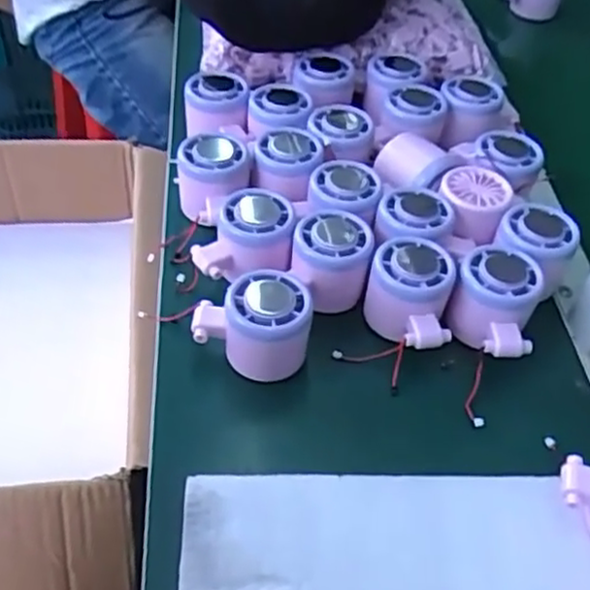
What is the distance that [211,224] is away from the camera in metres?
0.544

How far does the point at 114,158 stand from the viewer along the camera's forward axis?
798 millimetres

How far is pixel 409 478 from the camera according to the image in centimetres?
42.0

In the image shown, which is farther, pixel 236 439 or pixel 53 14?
pixel 53 14

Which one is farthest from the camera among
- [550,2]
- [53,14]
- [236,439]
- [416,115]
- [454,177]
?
[53,14]

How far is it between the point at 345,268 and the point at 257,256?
6.1 centimetres

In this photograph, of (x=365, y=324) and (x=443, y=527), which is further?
(x=365, y=324)

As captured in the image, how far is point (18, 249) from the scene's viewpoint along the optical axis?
805mm

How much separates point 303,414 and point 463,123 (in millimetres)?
303

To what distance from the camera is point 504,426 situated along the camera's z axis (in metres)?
0.457

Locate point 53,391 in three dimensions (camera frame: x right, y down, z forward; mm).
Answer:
(-269, 108, 774)

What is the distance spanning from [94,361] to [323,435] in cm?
38.9

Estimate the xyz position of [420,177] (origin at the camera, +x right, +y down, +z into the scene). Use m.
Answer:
(0.098, -0.092, 0.565)

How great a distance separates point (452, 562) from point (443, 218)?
0.791 ft

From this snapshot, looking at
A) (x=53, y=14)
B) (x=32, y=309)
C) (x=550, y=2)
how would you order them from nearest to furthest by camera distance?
(x=32, y=309) < (x=550, y=2) < (x=53, y=14)

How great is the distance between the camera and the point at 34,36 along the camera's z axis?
1.236 metres

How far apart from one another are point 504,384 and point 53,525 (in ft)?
1.110

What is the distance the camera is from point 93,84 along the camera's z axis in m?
1.206

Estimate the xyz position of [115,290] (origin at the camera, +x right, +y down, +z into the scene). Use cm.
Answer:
(-20.0, -0.4, 78.3)

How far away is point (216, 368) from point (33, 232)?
42.1 centimetres

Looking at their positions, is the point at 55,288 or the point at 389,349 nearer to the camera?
the point at 389,349

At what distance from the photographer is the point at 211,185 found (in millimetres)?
548

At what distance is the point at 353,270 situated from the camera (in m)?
0.487
